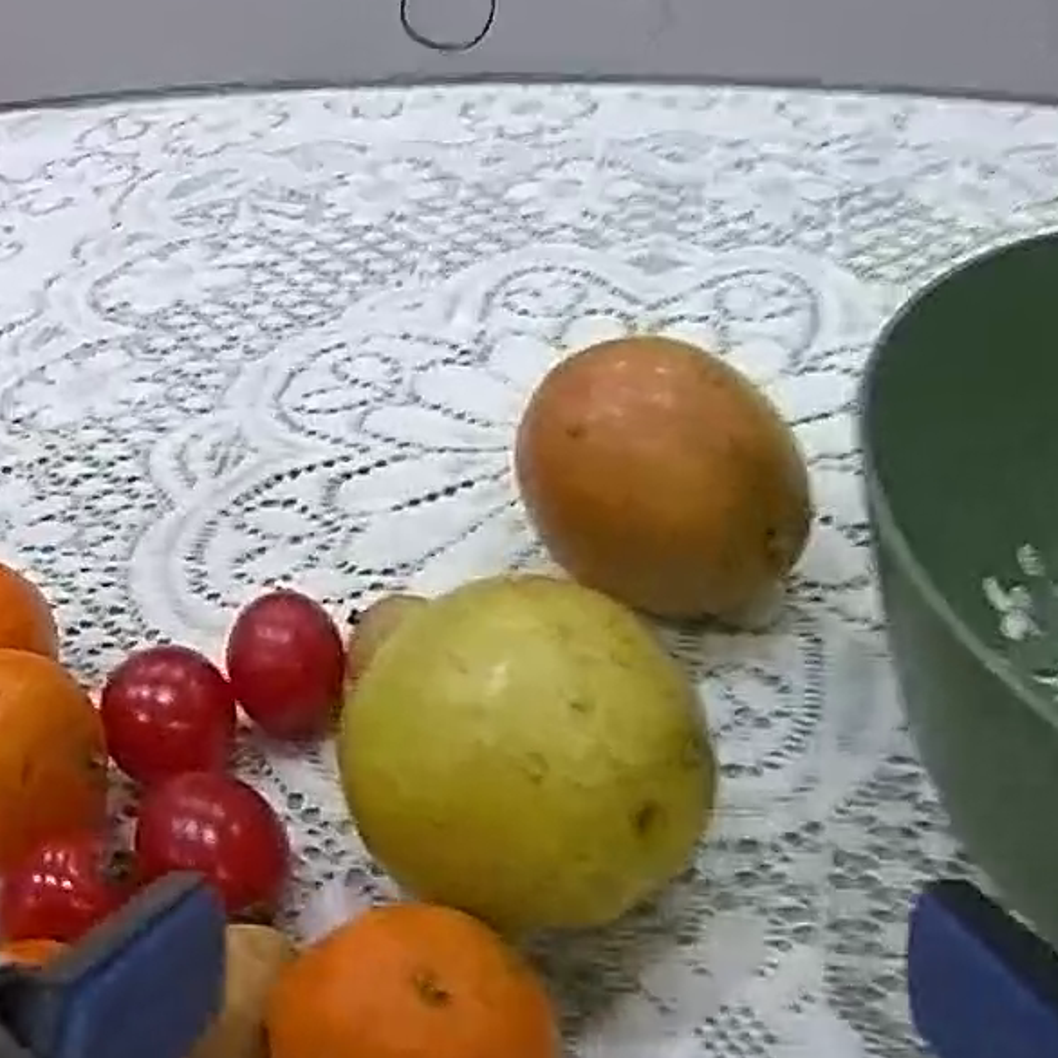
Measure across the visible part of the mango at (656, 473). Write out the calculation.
Physical span ≈ 6.9 cm
Opposite edges: (528, 405), (803, 552)
Apparent span = √((803 − 528)² + (552 − 405)²) = 312 px
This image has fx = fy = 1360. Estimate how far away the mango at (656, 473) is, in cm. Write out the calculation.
Depth = focal length × physical span ÷ apparent span = 1360 × 6.9 ÷ 312 = 30.1 cm
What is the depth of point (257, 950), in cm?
22.6
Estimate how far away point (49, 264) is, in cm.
49.4
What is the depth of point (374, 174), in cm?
53.1
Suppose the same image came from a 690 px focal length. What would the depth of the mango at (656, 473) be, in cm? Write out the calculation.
Depth = focal length × physical span ÷ apparent span = 690 × 6.9 ÷ 312 = 15.3 cm
